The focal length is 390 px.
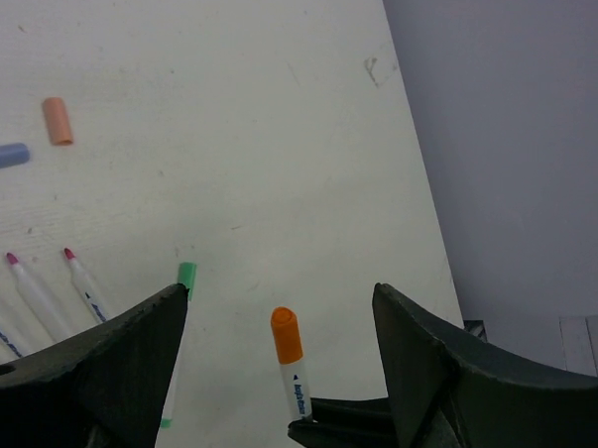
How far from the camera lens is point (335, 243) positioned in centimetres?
45.3

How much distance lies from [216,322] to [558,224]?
525mm

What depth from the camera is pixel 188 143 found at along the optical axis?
1.109ft

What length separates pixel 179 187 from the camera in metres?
0.33

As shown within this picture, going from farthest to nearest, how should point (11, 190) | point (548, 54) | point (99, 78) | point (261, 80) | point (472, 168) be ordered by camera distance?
1. point (472, 168)
2. point (548, 54)
3. point (261, 80)
4. point (99, 78)
5. point (11, 190)

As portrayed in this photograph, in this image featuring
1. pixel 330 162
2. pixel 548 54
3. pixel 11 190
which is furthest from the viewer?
pixel 548 54

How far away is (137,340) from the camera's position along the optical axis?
0.10 metres

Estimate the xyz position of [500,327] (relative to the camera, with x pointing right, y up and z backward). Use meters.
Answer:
(0.350, -0.180, -0.659)

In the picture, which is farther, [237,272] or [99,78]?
[237,272]

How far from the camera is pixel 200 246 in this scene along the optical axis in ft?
1.09

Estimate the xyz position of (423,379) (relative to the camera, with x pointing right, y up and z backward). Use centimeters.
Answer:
(3.0, -3.7, -9.2)

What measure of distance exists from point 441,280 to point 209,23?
0.49 m

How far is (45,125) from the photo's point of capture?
0.26 m

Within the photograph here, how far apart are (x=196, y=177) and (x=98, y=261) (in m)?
0.11

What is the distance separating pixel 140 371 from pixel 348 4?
1.905 feet

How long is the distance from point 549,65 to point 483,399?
627 mm

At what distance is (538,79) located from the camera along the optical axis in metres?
0.55

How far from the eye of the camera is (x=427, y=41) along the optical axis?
25.16 inches

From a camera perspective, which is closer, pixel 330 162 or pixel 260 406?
pixel 260 406

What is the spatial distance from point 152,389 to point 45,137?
22.5 centimetres

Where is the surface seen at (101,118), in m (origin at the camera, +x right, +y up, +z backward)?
(-0.147, 0.079, -0.290)

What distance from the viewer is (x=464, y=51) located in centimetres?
60.5
